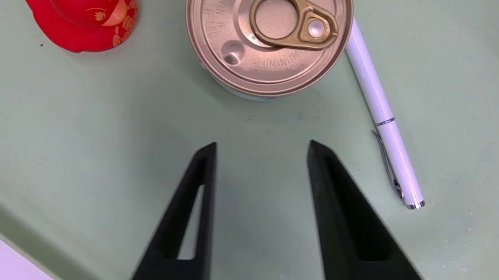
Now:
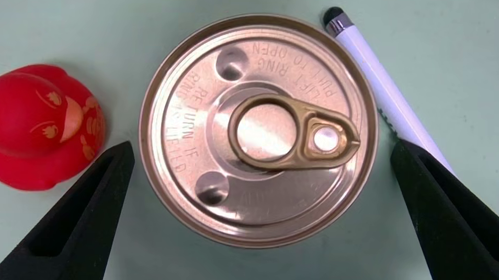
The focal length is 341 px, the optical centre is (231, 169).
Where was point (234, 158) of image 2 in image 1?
[250, 33]
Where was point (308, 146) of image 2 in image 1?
[303, 32]
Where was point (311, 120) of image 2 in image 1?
[308, 13]
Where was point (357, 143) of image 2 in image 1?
[336, 34]
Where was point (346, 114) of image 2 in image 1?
[332, 12]
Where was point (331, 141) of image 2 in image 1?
[319, 31]
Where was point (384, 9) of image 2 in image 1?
out of view
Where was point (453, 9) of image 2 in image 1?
out of view
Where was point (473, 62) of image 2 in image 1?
[427, 0]
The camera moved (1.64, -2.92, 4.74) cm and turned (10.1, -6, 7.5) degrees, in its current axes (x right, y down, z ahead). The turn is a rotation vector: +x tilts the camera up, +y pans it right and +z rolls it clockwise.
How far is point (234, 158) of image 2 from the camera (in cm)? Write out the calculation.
Match in image 1: (250, 33)
Lens distortion: small
Corrected for the turn = (250, 33) rotated by (-10.1, 6, -7.5) degrees = (271, 94)
Parallax in y = 94 - 158 = -64 px
Pixels from centre = 94 - 169 = -75 px
Depth = (focal length × move down - pixels from centre × move ahead) / parallax = (341 × (-2.92) - (-75) × 4.74) / (-64) = (-995.72 - (-355.5)) / (-64) = -640.22 / (-64) = 10.0 cm
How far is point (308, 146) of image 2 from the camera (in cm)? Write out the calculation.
Match in image 1: (303, 32)
Lens distortion: small
Corrected for the turn = (303, 32) rotated by (-10.1, 6, -7.5) degrees = (322, 85)
Parallax in y = 85 - 146 = -61 px
Pixels from centre = 85 - 169 = -84 px
Depth = (focal length × move down - pixels from centre × move ahead) / parallax = (341 × (-2.92) - (-84) × 4.74) / (-61) = (-995.72 - (-398.16)) / (-61) = -597.56 / (-61) = 9.8 cm
